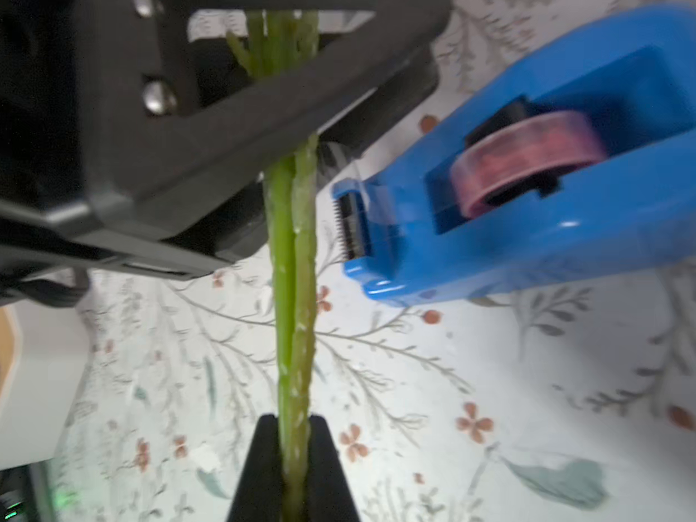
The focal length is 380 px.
| shallower of the spot at pixel [522, 445] and the spot at pixel [217, 255] | the spot at pixel [217, 255] |
| range the spot at pixel [551, 143] to the spot at pixel [265, 464] | 10.1 cm |
| estimated 3D distance, the spot at pixel [217, 255] to the spot at pixel [270, 416] | 4.5 cm |
| 3D distance between the spot at pixel [522, 445] and the spot at pixel [511, 260] | 7.0 cm |
| nearer of the spot at pixel [265, 464] and the spot at pixel [511, 260] | the spot at pixel [265, 464] |
